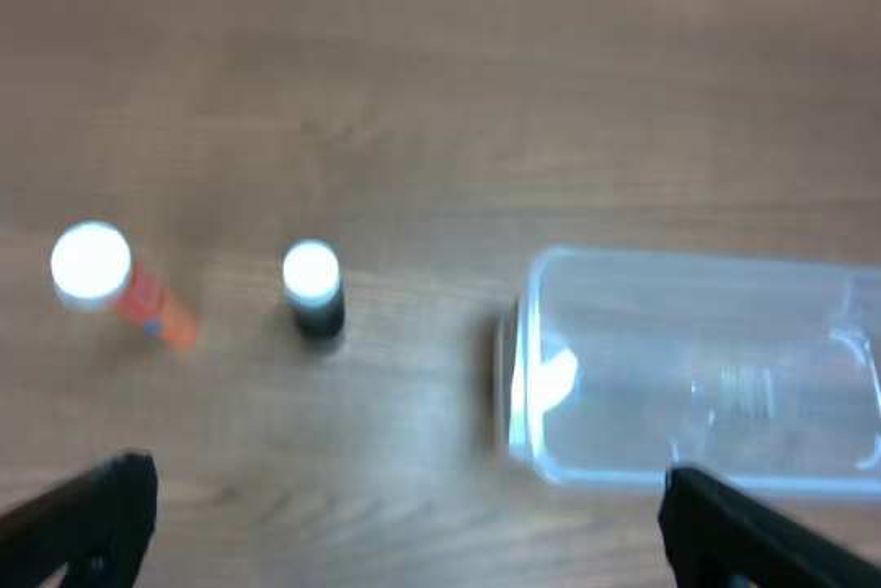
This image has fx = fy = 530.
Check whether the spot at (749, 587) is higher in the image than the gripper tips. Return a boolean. False.
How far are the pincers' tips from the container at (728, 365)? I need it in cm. 39.4 centimeters.
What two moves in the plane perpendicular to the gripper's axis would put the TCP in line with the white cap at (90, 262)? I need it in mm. Left: 148 millimeters, down: 23 millimeters.
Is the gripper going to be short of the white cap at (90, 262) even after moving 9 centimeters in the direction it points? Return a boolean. True
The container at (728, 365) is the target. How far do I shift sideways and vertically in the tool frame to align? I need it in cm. Right: 24.6 centimeters, down: 15.2 centimeters.
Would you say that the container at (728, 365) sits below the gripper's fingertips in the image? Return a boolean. False.
